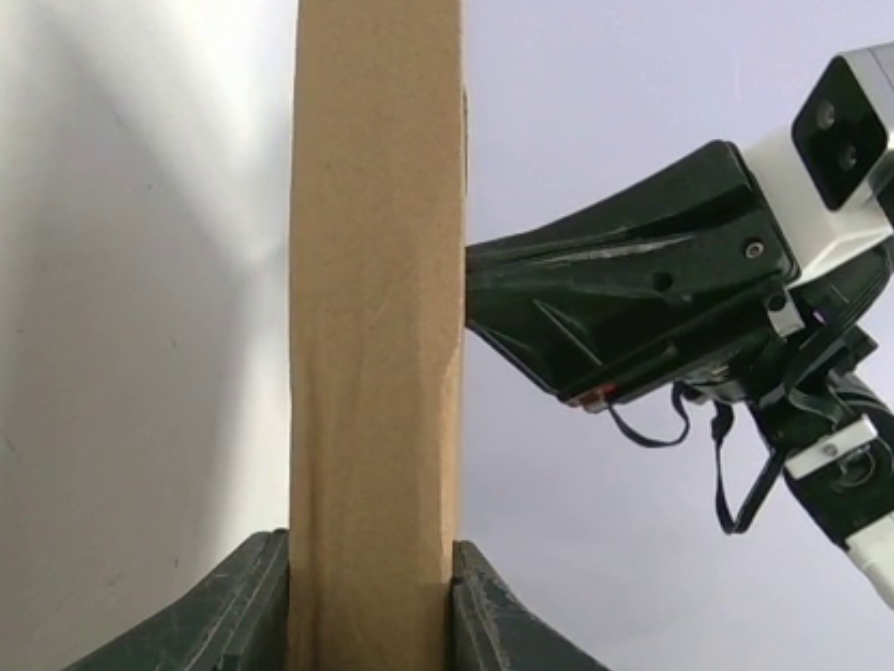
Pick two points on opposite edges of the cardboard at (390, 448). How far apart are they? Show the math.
Physical span ≈ 2.5 cm
Endpoints: (292, 448), (457, 448)
Apparent span = 457 − 292 = 165 px
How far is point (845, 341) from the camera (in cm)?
37.3
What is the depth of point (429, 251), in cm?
13.2
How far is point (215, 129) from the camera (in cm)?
27.6
